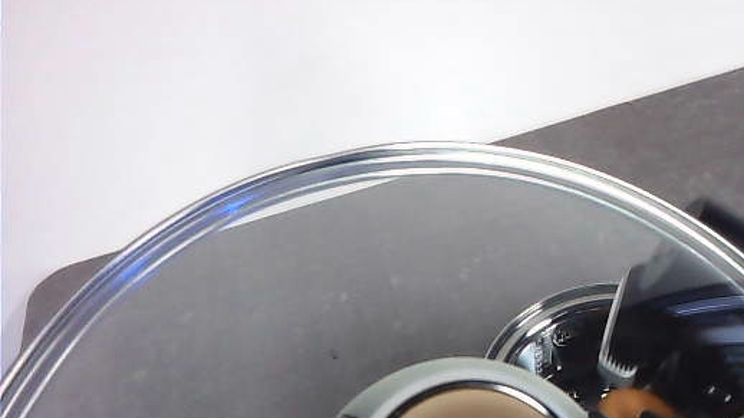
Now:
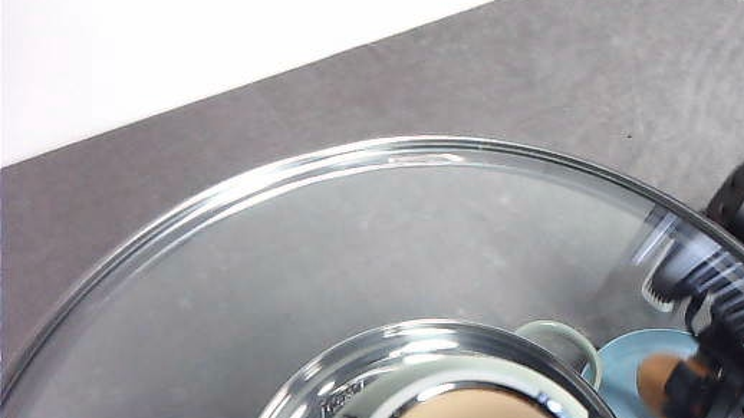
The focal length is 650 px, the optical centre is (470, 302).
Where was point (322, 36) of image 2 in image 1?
[591, 95]
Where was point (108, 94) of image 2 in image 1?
[434, 133]
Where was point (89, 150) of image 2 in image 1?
hidden
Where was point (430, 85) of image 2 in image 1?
[677, 133]
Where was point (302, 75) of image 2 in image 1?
[571, 125]
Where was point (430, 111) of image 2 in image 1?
[674, 152]
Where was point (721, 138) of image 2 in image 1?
out of view
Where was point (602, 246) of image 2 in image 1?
out of view
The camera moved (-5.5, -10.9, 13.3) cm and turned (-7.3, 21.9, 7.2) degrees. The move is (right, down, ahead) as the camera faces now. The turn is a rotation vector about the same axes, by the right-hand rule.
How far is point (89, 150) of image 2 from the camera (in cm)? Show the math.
Match in image 1: hidden, so can't triangulate
Estimated depth: about 66.3 cm
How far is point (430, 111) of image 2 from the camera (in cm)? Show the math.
Match in image 1: (674, 152)
Lens distortion: small
Corrected for the turn = (674, 152) rotated by (7.3, -21.9, -7.2) degrees = (397, 60)
Disparity in y = 60 - 111 = -51 px
Pixels from centre = 60 - 302 = -242 px
Depth = (focal length * move down - pixels from centre * move ahead) / disparity = (650 * (-10.9) - (-242) * 13.3) / (-51) = (-7085 - (-3218.6)) / (-51) = -3866.4 / (-51) = 75.8 cm
